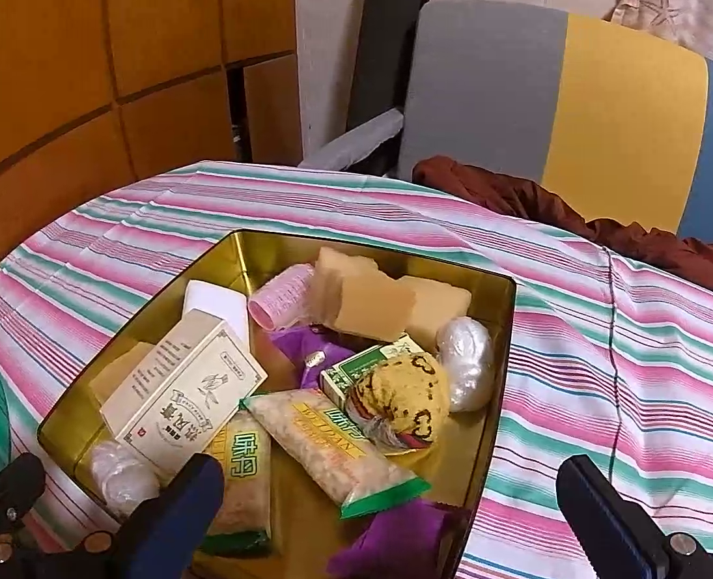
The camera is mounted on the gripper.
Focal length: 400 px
Relative to the camera, the grey-yellow-blue chair located at 606,103 sits at a depth of 72cm.
Between the yellow pouch located at 411,395 and the pink roller located at 280,293, the one that comes first in depth is the yellow pouch.
Out of the gold metal tin located at 391,258 and the cream carton located at 183,395, the one further from the camera is the gold metal tin.
A straight line from the yellow pouch located at 411,395 to the pink roller located at 280,293 would be 17cm long.
The z-distance from the camera to the spot at pixel 559,48 is 73cm.
Relative to the camera, the spot at pixel 69,312 sits at a depth of 38cm.
The distance between the lens and the spot at pixel 150,374 is 21cm.
